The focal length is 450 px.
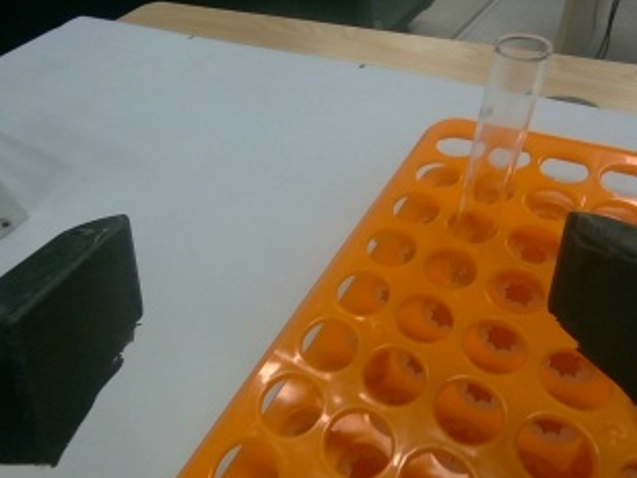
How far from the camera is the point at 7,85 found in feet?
1.41

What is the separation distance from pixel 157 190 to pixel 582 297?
0.26 metres

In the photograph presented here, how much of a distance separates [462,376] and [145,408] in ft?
0.44

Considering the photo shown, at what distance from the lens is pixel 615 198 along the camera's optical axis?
0.557 feet

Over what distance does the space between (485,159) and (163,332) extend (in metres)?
0.16

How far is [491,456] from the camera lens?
0.12m

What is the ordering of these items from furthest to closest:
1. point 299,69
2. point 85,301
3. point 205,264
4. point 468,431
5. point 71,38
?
point 71,38, point 299,69, point 205,264, point 468,431, point 85,301

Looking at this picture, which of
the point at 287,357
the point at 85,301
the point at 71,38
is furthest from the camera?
the point at 71,38

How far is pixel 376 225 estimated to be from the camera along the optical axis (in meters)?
0.17

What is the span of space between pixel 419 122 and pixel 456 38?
5.700ft

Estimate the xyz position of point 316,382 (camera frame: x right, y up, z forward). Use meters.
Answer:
(-0.001, -0.043, 0.136)

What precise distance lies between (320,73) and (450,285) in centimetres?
26.1

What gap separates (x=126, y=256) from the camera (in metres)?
0.08

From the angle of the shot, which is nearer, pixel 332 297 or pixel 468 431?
pixel 468 431

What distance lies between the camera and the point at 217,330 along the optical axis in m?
0.21

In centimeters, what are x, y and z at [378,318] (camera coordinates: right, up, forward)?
(2.0, -2.6, 14.8)

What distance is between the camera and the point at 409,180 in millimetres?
191

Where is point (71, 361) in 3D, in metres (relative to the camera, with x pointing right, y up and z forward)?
(-0.038, -0.019, 0.068)

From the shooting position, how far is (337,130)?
1.005 ft

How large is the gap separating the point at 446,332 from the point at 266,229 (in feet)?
0.44

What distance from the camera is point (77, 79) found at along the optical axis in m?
0.42

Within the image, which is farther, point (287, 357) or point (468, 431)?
point (287, 357)
